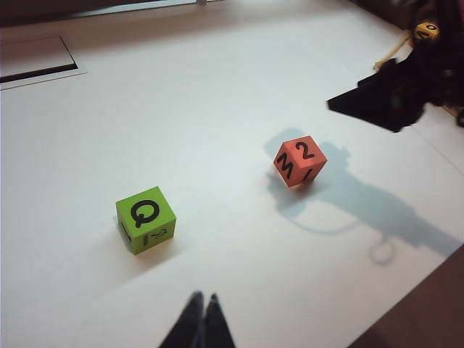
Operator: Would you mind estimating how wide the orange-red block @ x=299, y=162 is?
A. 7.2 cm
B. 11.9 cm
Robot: A
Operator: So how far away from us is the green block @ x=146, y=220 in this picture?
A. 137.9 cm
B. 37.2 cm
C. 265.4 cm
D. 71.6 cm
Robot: B
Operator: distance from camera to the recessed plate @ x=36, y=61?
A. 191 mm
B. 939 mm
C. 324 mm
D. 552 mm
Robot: D
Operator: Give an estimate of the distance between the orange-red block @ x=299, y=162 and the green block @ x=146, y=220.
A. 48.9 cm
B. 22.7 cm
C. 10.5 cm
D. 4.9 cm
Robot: B
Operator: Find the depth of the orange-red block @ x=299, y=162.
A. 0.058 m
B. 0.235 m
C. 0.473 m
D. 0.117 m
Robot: C
